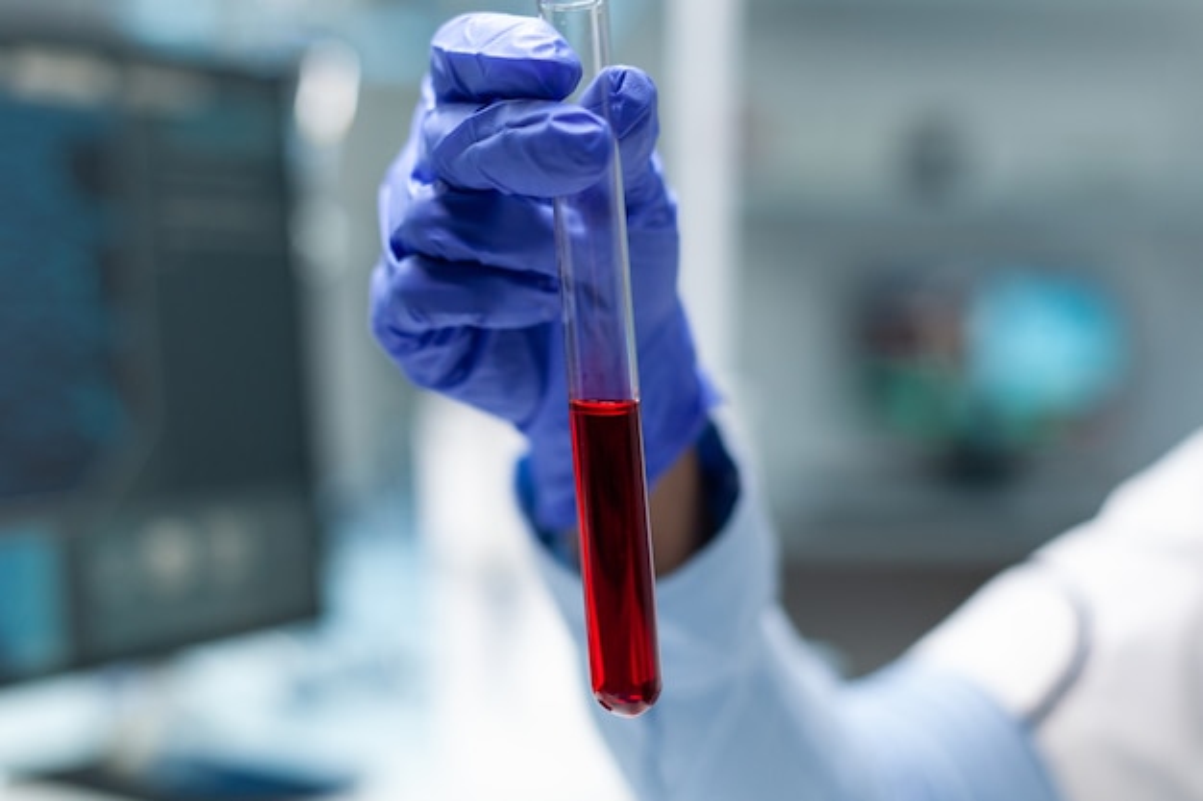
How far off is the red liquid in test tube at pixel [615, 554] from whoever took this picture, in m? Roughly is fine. About 0.37 metres
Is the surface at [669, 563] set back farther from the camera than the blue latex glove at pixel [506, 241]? Yes
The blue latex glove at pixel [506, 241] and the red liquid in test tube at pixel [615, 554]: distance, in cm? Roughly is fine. About 9 centimetres
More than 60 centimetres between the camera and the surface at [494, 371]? No
